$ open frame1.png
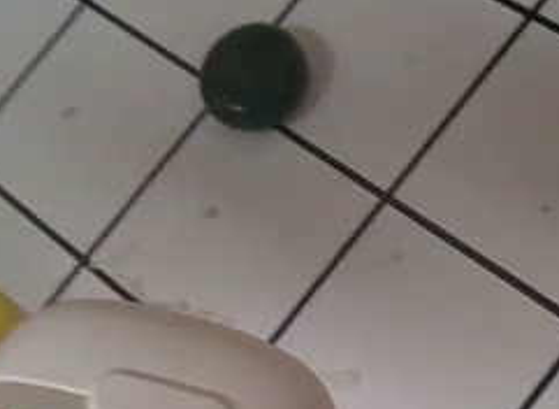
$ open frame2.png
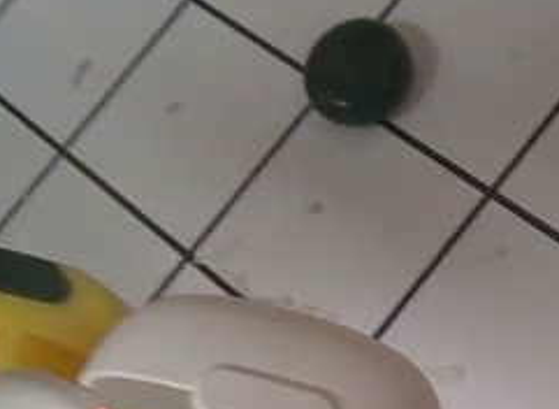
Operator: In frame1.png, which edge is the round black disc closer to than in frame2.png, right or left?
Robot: left
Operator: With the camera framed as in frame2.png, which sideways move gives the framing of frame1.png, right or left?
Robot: right
